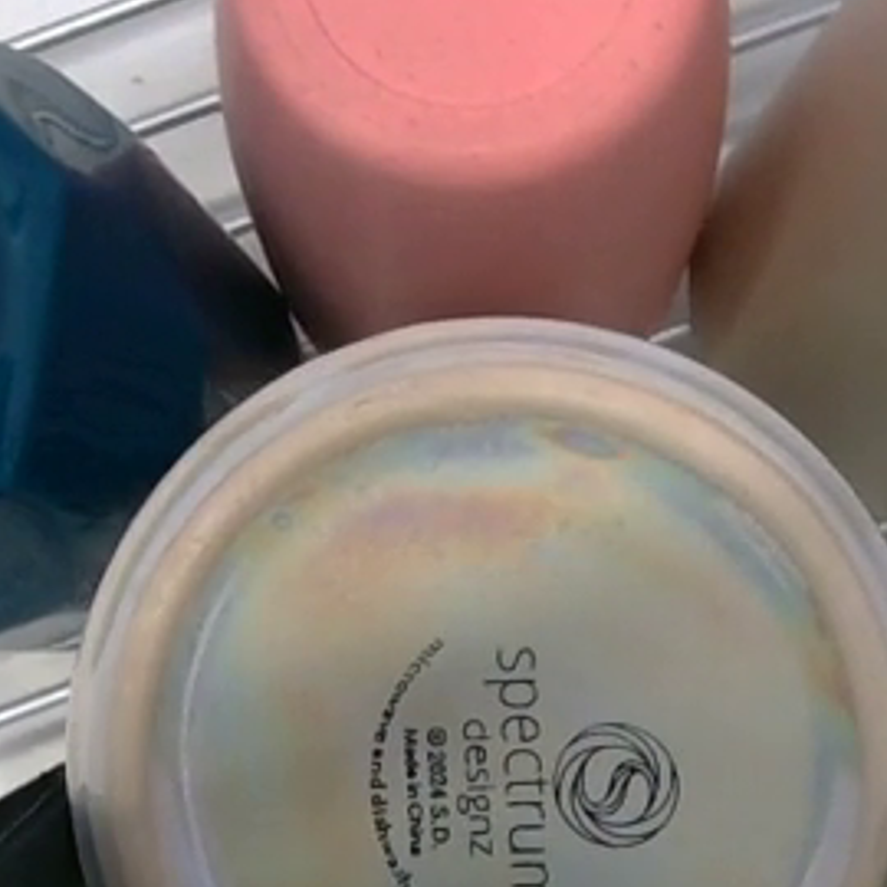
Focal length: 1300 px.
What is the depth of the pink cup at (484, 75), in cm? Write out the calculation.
Physical span: about 5.8 cm
Edges: (218, 75), (727, 75)
Apparent span = 727 - 218 = 509 px
Depth = focal length * physical span / apparent span = 1300 * 5.8 / 509 = 14.8 cm
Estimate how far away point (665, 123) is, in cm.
14.3
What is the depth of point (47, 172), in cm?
13.2
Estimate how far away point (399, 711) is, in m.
0.121
